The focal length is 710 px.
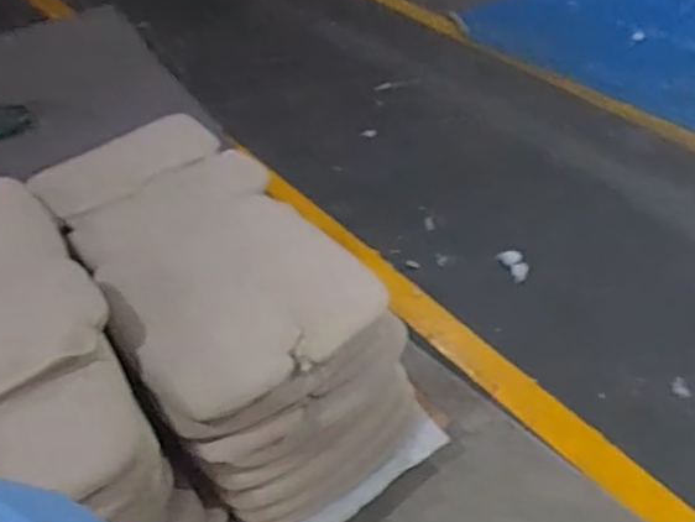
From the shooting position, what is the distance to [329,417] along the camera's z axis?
4.390 feet

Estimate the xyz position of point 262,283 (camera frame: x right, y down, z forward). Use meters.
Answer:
(-0.171, 0.047, 1.449)

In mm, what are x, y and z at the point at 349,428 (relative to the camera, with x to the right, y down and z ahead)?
(4, 328, 1391)

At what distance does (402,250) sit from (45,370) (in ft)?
4.037

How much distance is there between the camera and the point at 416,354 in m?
1.839

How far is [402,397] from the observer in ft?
4.946

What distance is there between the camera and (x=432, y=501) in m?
1.572

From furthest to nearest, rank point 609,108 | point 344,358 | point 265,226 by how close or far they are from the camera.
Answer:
1. point 609,108
2. point 265,226
3. point 344,358

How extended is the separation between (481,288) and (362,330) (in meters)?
0.881

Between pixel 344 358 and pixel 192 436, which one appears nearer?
pixel 192 436

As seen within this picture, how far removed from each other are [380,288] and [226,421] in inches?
14.07

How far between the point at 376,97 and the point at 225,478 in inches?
74.90

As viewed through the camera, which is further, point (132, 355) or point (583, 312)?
point (583, 312)

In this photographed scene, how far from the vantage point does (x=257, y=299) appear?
1424 millimetres

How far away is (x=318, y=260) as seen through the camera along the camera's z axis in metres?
1.434

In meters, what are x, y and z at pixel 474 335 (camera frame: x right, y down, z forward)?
(0.361, 0.213, 2.020)

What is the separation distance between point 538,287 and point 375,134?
100.0 cm

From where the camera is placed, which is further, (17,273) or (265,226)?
(265,226)

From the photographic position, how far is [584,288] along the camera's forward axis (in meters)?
2.065

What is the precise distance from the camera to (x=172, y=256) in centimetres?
152.6

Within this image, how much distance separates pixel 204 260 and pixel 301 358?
0.400 metres

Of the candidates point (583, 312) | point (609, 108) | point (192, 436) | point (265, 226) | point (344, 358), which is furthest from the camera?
point (609, 108)

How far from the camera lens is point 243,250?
150.2 cm
